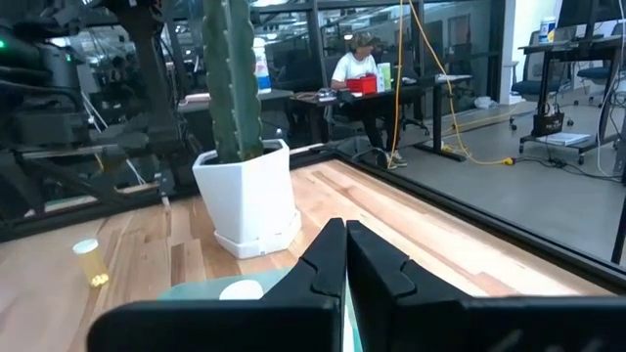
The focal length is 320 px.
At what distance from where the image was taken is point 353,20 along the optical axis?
3.57m

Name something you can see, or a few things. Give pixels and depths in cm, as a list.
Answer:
- desk [419, 85]: 283.6 cm

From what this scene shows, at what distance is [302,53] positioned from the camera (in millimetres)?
3518

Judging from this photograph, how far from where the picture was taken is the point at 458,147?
3460 millimetres

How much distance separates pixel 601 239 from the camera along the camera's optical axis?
1.75 metres

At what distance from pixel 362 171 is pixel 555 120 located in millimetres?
3178

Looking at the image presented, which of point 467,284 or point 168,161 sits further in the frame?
point 168,161

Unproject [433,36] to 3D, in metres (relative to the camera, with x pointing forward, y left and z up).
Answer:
(4.007, -1.464, 1.782)

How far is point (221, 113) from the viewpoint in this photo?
41.2cm

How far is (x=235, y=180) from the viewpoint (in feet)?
1.29

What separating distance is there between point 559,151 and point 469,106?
191.3 centimetres

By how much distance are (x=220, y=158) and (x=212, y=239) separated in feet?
0.47

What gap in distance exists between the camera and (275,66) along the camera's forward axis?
348.0 centimetres

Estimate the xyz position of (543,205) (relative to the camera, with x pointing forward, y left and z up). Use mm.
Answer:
(2153, -1542, -202)

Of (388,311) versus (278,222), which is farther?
(278,222)

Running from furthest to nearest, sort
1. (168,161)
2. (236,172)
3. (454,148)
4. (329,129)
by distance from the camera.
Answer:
(454,148)
(329,129)
(168,161)
(236,172)

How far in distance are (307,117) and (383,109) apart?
0.69 meters

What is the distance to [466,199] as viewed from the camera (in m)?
2.38
